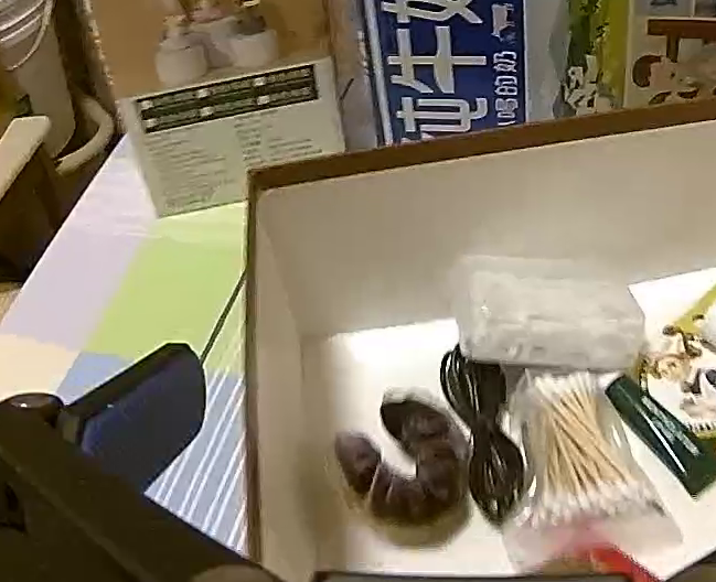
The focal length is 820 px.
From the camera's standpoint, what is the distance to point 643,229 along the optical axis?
39.7 centimetres

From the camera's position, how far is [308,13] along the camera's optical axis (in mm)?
437

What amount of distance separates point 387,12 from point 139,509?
0.395 metres

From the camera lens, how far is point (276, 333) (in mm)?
355

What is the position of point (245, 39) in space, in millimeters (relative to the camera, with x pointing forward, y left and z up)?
(441, 65, 138)

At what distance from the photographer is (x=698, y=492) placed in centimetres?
33.7

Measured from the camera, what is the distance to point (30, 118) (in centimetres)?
129.1

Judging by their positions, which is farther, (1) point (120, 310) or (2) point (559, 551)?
(1) point (120, 310)

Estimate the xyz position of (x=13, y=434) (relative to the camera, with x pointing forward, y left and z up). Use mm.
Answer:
(94, 42, -19)

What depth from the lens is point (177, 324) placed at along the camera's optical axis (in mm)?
457

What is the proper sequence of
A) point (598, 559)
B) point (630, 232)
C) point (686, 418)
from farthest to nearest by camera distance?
point (630, 232) > point (686, 418) > point (598, 559)

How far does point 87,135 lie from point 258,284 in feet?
4.516

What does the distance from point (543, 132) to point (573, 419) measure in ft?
0.421

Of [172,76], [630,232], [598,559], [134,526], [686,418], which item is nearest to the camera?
[134,526]

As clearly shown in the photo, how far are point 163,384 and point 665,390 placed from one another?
0.307 m

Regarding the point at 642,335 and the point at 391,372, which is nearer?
the point at 642,335

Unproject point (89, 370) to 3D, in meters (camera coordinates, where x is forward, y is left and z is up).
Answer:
(0.440, 0.149, -0.047)

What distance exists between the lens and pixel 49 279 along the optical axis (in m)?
0.494

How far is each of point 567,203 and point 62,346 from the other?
29.0cm

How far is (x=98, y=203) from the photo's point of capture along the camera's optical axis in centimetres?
54.0

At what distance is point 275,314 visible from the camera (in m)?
0.363

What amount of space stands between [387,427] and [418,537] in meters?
0.050

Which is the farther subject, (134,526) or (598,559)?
(598,559)
